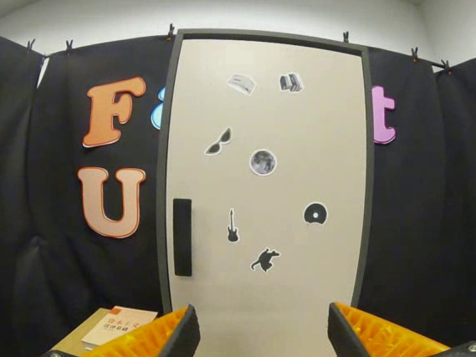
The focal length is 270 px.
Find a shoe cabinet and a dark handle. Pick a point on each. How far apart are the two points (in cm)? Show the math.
Shoe cabinet: pixel (265, 201), depth ≈ 44.1 cm
Dark handle: pixel (182, 237), depth ≈ 40.2 cm
Gap in the image plane ≈ 14.1 cm
Depth gap = 44.1 - 40.2 = 3.9 cm
Straight-line distance = √(gap in the image plane² + depth gap²) = √(14.1² + 3.9²) = 14.6 cm
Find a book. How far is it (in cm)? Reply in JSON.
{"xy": [120, 324], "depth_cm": 65.0}
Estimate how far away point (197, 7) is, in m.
0.99
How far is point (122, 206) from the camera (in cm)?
91.5
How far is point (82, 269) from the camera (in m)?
0.93
